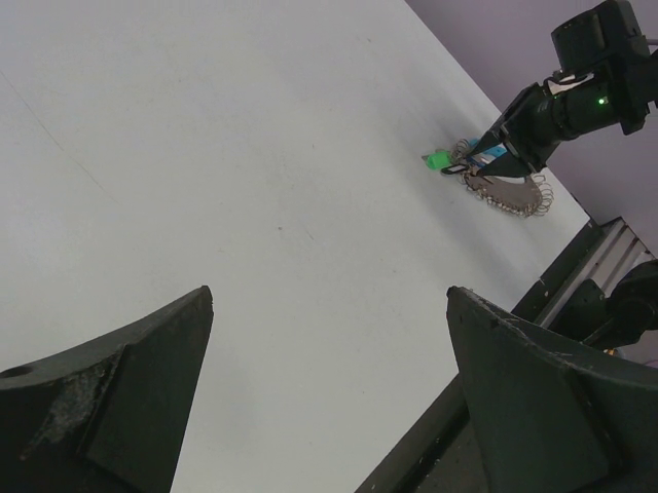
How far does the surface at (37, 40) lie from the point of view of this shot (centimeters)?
41.4 cm
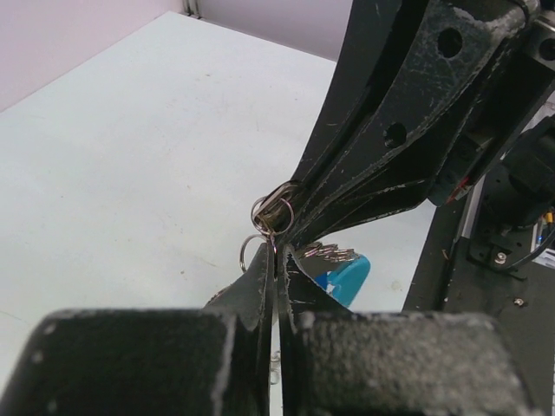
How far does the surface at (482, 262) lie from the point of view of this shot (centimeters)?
41.7 cm
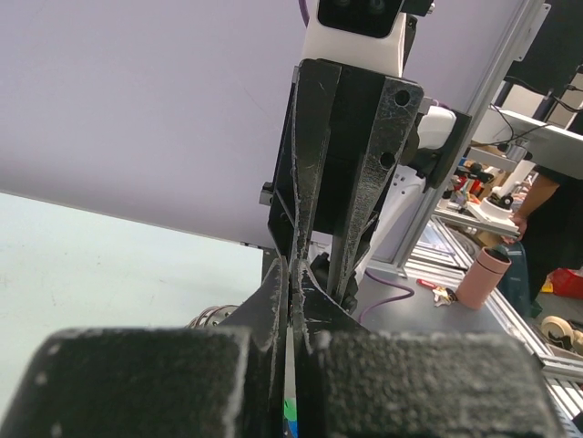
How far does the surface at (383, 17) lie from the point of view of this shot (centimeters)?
18.9 cm
